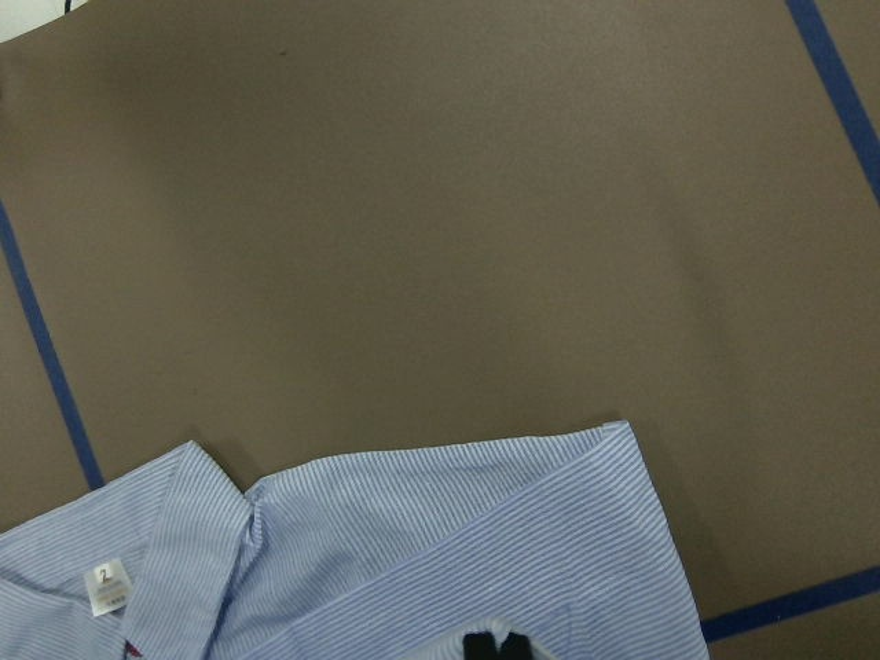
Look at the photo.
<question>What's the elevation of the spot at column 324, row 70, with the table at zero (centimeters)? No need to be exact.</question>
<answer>0</answer>
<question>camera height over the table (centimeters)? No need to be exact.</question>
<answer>29</answer>
